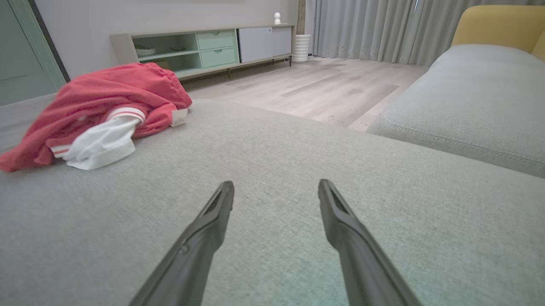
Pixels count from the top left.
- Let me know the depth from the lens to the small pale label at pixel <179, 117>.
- 34.3 centimetres or so.
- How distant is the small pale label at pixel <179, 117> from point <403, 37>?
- Roughly 348.9 centimetres.
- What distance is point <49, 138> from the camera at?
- Roughly 26.0 centimetres from the viewpoint.
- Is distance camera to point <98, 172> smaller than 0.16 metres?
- Nope
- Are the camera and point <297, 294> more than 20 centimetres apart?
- Nope
